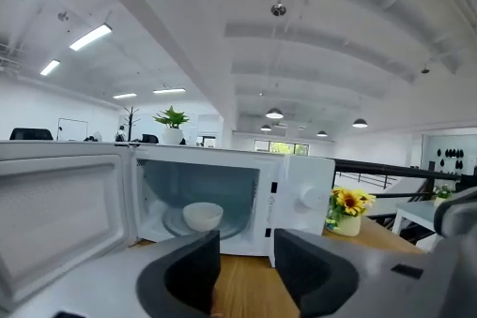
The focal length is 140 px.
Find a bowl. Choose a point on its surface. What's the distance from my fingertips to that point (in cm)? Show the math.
Where the fingertips would meet: at (256, 227), depth ≈ 11.0 cm
Bowl: at (202, 215), depth ≈ 33.5 cm
Forward = object depth − fingertip depth = 33.5 − 11.0 = 22.5 cm
Right of the fingertips ≈ -12.0 cm
Down from the fingertips ≈ 7.9 cm
Total distance = √(forward² + right² + down²) = √(22.5² + (-12.0)² + 7.9²) = 26.7 cm
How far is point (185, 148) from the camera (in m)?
0.273
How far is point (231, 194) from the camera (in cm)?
55.3
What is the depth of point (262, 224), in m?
0.291
